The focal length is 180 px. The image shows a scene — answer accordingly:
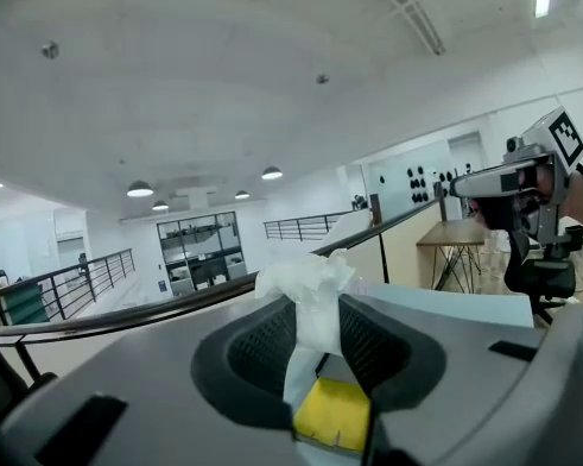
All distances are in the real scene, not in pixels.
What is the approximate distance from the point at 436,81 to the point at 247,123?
4069mm

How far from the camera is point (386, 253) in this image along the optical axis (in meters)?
1.171

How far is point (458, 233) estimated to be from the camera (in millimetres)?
1310

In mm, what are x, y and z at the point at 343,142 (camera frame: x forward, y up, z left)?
(3654, 2078, -1176)

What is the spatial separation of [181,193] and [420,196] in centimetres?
753.5

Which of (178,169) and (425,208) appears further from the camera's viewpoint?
(178,169)

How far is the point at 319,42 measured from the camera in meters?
1.729

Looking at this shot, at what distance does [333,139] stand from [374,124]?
115.2cm

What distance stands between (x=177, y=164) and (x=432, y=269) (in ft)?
21.013

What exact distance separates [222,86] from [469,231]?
4.129m

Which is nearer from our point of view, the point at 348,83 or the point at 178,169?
the point at 348,83

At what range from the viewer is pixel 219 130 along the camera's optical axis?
384.9 cm

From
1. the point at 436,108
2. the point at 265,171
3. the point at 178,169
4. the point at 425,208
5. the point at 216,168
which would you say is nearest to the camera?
the point at 425,208

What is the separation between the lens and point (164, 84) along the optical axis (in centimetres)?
204.7

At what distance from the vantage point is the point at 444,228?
1606 millimetres

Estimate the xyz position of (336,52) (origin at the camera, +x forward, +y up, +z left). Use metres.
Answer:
(1.948, 2.844, -0.642)

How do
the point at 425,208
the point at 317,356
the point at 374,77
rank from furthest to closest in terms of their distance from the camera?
the point at 374,77 → the point at 425,208 → the point at 317,356

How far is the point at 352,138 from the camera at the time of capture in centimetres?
346.3

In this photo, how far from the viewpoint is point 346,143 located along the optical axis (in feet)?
11.882

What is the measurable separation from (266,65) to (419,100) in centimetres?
268.6

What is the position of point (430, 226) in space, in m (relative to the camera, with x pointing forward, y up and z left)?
(1.764, 0.033, -1.633)

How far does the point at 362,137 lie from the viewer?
324.1 cm
